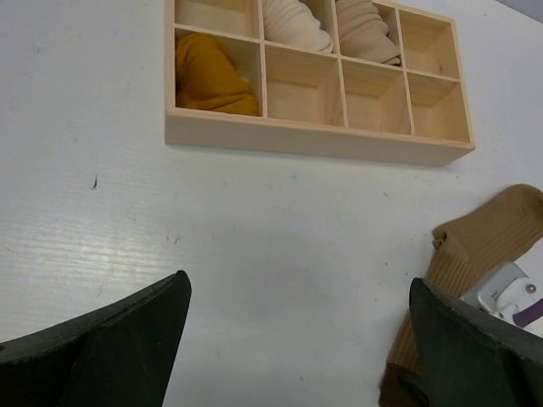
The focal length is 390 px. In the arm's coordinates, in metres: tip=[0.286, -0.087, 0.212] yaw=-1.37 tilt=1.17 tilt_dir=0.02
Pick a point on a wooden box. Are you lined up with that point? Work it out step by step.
Wooden box: pixel (338, 105)
Where the gripper would land if it went straight down: (216, 313)
Gap right in the image ~ 0.092 m
Gap up in the image ~ 0.195 m
Image right, in the arm's axes = (cos(yaw), sin(yaw)) = (cos(-1.37), sin(-1.37)) = (0.199, -0.980)
Image up, in the arm's axes = (-sin(yaw), cos(yaw)) = (0.980, 0.199)
Move = gap right * image right + gap up * image up = 0.092 * (0.199, -0.980) + 0.195 * (0.980, 0.199) = (0.209, -0.051) m
Goal = tip + move = (0.286, -0.087) + (0.209, -0.051) = (0.495, -0.138) m
Distance to move = sqrt(0.209**2 + (-0.051)**2) = 0.215 m
Lined up (within 0.02 m)? 0.215 >= 0.02, so no
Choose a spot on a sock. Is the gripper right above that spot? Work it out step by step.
Sock: pixel (209, 83)
Where the gripper would land if it went straight down: (216, 313)
Gap right in the image ~ -0.027 m
Gap up in the image ~ 0.181 m
Image right, in the arm's axes = (cos(yaw), sin(yaw)) = (cos(-1.37), sin(-1.37)) = (0.199, -0.980)
Image up, in the arm's axes = (-sin(yaw), cos(yaw)) = (0.980, 0.199)
Move = gap right * image right + gap up * image up = -0.027 * (0.199, -0.980) + 0.181 * (0.980, 0.199) = (0.172, 0.062) m
Goal = tip + move = (0.286, -0.087) + (0.172, 0.062) = (0.458, -0.025) m
Distance to move = sqrt(0.172**2 + 0.062**2) = 0.183 m
Lined up (within 0.02 m)? 0.183 >= 0.02, so no
